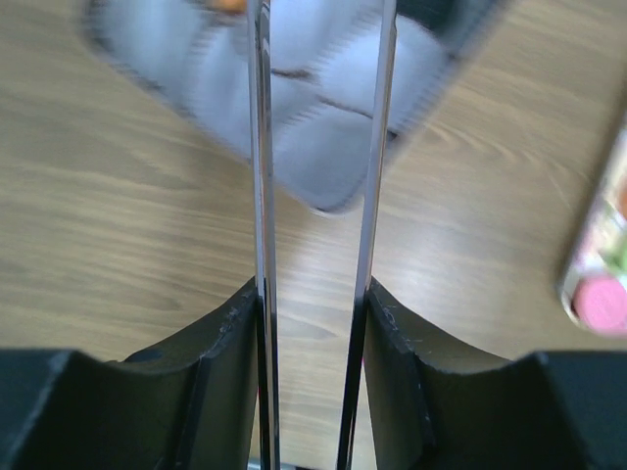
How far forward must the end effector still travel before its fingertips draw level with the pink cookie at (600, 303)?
68 mm.
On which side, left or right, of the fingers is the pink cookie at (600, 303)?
Right.
